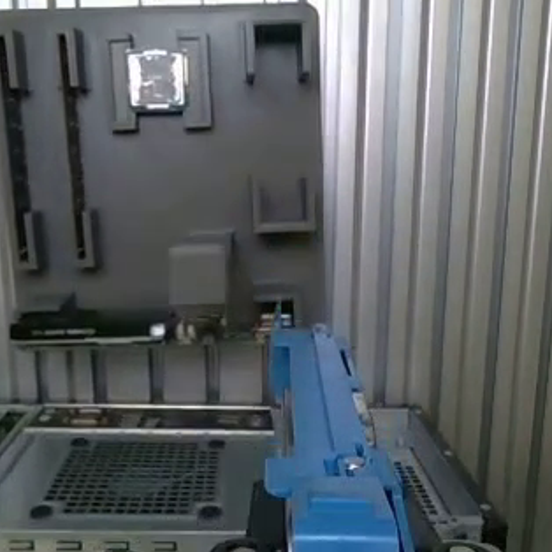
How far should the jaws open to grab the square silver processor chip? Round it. 4 cm
